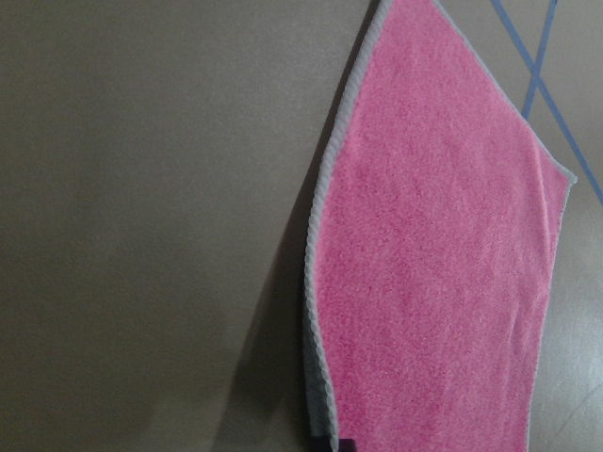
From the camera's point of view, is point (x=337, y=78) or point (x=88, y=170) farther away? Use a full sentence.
Seen from the camera, of point (x=88, y=170) and point (x=337, y=78) the further one is point (x=337, y=78).
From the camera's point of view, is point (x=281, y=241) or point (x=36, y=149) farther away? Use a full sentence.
Seen from the camera, of point (x=36, y=149) and point (x=281, y=241) the further one is point (x=281, y=241).
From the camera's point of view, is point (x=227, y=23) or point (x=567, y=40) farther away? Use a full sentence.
Seen from the camera, of point (x=567, y=40) and point (x=227, y=23) the further one is point (x=567, y=40).
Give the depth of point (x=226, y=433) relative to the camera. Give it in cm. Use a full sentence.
In this image, the depth of point (x=226, y=433) is roughly 15.7 centimeters.
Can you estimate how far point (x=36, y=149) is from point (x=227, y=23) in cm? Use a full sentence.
The distance from point (x=227, y=23) to point (x=36, y=149) is 8.1 centimeters.
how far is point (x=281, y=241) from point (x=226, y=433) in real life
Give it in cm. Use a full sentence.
Point (x=226, y=433) and point (x=281, y=241) sit about 7.3 centimeters from each other.
